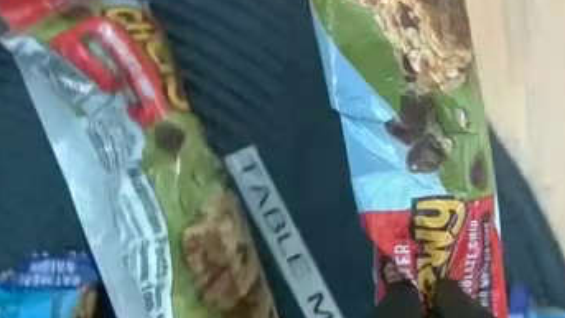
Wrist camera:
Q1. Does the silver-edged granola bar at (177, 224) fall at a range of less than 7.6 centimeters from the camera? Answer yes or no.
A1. no

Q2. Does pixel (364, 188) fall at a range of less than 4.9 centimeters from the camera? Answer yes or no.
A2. no

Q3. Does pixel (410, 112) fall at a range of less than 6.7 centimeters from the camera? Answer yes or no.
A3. no

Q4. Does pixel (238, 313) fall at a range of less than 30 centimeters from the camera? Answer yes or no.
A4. yes

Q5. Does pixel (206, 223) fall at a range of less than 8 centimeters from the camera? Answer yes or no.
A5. no

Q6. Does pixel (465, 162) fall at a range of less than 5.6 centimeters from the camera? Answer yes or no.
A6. no

